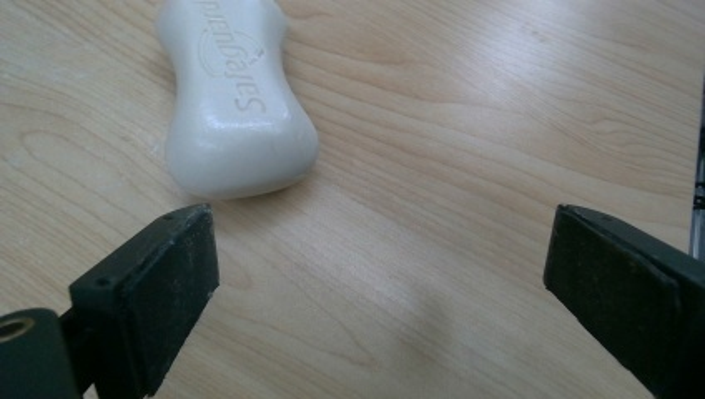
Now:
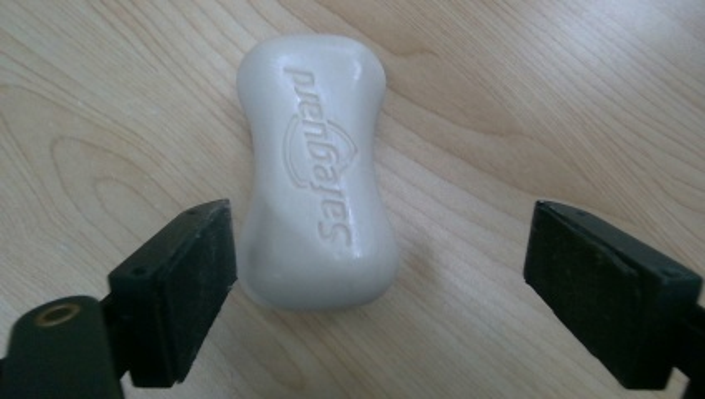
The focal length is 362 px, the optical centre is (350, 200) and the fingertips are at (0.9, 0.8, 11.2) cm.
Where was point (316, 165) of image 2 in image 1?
[228, 61]
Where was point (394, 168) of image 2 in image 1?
[310, 95]
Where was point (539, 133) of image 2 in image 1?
[428, 60]
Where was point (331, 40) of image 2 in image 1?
out of view
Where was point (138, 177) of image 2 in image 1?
[68, 127]
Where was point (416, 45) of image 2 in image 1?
[312, 10]
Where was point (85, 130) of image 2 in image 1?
[11, 95]
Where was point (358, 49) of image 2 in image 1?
out of view
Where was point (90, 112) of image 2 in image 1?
[17, 81]
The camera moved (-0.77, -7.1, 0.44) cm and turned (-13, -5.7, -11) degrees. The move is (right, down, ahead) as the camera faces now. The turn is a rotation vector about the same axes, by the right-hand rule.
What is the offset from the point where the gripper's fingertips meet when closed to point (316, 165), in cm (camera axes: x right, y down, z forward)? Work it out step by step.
Same point in image 1: (228, 61)
Lens distortion: small
With the camera's turn undone = (228, 61) rotated by (13, 5.7, 11) degrees = (293, -59)
Disparity in y = -59 - 165 = -224 px
Pixels from centre = -59 - 200 = -259 px
Depth = (focal length · move down - pixels from centre · move ahead) / disparity = (362 · (-7.1) - (-259) · 0.44) / (-224) = (-2570.2 - (-113.96)) / (-224) = -2456.24 / (-224) = 11.0 cm
Right of the camera = (x - centre x) · depth / focal length = (316 - 350) · 11.0 / 362 = -1.0 cm
Down from the camera = (y - centre y) · depth / focal length = (165 - 200) · 11.0 / 362 = -1.1 cm
Offset = (right, down, depth) - fingertips = (-1.0, -1.1, 11.0) - (0.9, 0.8, 11.2) = (-1.9, -1.9, -0.2) cm
Between the fingers? no
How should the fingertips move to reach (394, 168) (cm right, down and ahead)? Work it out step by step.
Same point in image 1: (310, 95)
Lens distortion: small
With the camera's turn undone = (310, 95) rotated by (13, 5.7, 11) degrees = (375, -4)
Disparity in y = -4 - 168 = -172 px
Pixels from centre = -4 - 200 = -204 px
Depth = (focal length · move down - pixels from centre · move ahead) / disparity = (362 · (-7.1) - (-204) · 0.44) / (-172) = (-2570.2 - (-89.76)) / (-172) = -2480.44 / (-172) = 14.4 cm
Right of the camera = (x - centre x) · depth / focal length = (394 - 350) · 14.4 / 362 = 1.8 cm
Down from the camera = (y - centre y) · depth / focal length = (168 - 200) · 14.4 / 362 = -1.3 cm
Offset = (right, down, depth) - fingertips = (1.8, -1.3, 14.4) - (0.9, 0.8, 11.2) = (0.9, -2.1, 3.2) cm
Between the fingers? no
